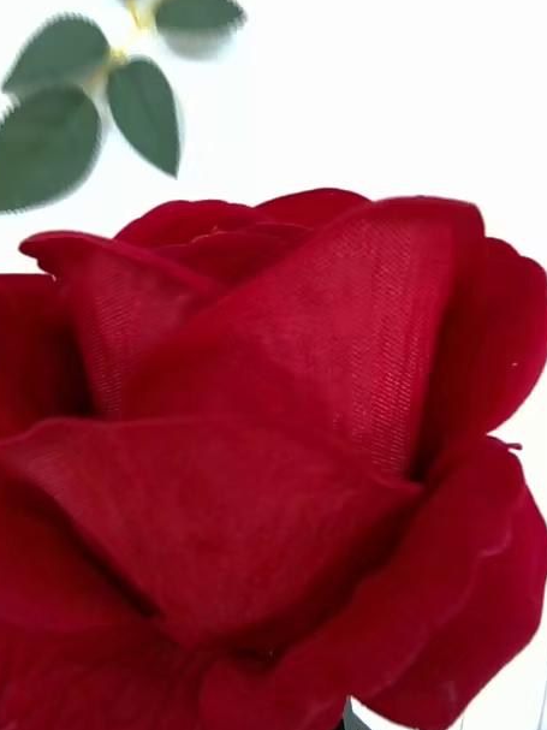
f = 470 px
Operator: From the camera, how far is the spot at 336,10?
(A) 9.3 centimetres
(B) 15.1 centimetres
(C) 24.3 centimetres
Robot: C
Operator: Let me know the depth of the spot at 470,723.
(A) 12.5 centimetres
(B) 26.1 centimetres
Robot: B
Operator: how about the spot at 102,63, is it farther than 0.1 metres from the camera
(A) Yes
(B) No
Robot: A
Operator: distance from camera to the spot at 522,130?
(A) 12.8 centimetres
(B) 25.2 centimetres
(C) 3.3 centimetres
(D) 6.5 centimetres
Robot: B
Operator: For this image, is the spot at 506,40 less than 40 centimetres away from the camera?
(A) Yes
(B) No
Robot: A
